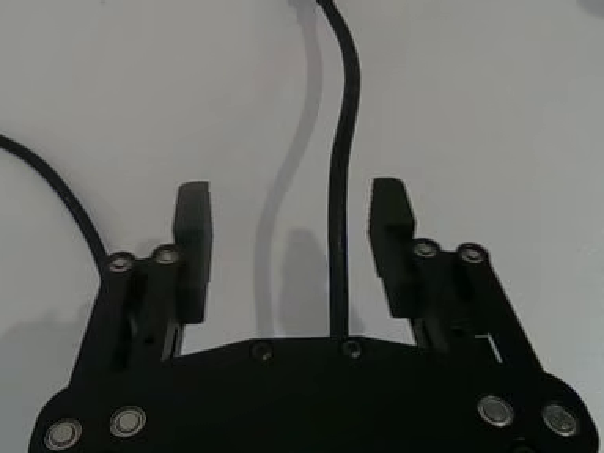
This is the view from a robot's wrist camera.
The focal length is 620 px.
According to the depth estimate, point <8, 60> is 0.251 metres from the camera.
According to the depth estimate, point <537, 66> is 0.238 metres from the camera.
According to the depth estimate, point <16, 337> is 0.214 metres from the camera.
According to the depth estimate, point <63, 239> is 0.225 metres from the camera.
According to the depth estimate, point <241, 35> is 0.249 metres from the camera.
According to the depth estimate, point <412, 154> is 0.230 metres from the camera.
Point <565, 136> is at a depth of 0.229 metres.
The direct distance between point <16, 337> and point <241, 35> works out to 0.143 metres.
